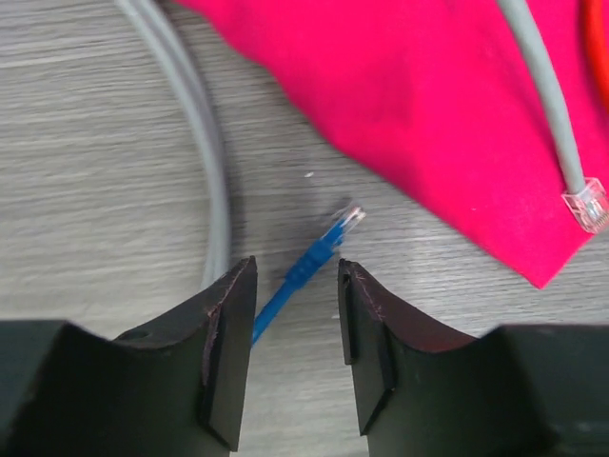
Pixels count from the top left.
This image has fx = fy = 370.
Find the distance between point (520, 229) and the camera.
It's about 15.3 cm away.
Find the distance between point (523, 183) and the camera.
It's about 14.9 cm away.
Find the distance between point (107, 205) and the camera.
It's about 16.3 cm away.
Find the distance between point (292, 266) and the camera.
It's about 16.6 cm away.
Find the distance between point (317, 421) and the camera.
It's about 17.3 cm away.
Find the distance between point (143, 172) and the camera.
It's about 16.2 cm away.
